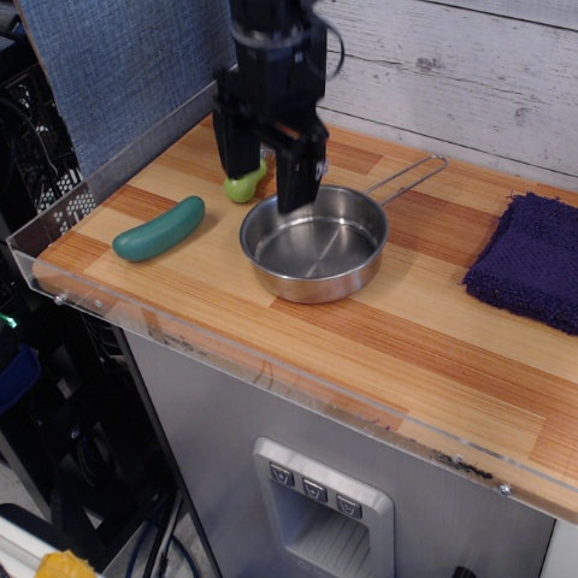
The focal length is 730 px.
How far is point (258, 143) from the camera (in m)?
0.493
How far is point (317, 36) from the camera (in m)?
0.425
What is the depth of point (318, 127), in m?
0.421
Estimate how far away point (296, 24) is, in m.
0.417
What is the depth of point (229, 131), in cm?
46.9
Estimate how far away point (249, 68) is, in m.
0.423
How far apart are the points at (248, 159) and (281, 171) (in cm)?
6.6
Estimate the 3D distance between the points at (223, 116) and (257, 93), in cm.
4.1
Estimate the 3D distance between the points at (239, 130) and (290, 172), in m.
0.066
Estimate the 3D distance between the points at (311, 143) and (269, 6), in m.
0.077
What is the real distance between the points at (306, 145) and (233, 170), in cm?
8.2
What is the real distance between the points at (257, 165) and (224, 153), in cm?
3.0
